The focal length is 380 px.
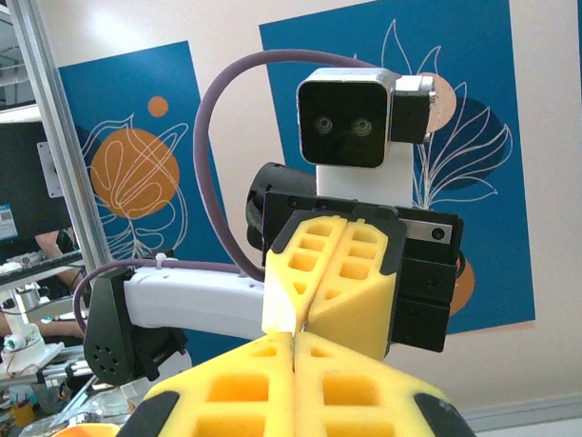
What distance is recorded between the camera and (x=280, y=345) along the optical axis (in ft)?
0.271

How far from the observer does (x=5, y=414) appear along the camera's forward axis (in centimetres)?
233.1

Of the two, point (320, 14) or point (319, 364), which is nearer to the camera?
point (319, 364)

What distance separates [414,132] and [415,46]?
546 millimetres

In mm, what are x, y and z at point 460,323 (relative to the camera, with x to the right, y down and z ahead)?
(326, 201, 714)

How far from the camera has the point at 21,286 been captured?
764 millimetres

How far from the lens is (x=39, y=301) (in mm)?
787

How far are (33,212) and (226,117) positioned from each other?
1.503 ft

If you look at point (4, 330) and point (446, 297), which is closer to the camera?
point (446, 297)

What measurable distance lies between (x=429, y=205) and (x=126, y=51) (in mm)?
597

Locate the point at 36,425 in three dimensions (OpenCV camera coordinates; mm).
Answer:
(-570, 462, 830)

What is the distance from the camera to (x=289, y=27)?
62.7 centimetres

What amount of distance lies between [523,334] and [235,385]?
32.06 inches

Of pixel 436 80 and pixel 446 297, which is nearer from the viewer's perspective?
pixel 446 297

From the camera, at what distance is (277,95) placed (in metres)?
0.648

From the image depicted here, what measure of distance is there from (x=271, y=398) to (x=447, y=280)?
13.8cm

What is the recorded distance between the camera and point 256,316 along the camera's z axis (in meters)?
0.315

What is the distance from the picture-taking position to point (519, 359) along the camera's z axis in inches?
28.61

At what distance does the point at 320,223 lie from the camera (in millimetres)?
166

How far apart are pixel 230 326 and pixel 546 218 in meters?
0.630

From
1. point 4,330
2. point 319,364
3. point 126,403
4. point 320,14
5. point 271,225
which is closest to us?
point 319,364

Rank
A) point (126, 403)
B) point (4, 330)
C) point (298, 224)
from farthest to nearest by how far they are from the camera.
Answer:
point (4, 330) → point (126, 403) → point (298, 224)

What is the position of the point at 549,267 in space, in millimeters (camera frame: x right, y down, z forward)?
(481, 90, 691)
